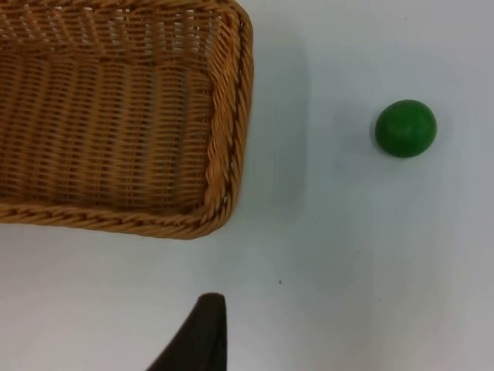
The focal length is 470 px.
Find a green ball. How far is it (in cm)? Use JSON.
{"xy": [407, 128], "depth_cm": 34.3}
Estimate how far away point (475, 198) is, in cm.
36.3
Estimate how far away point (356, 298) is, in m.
0.344
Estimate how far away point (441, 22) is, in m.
0.413
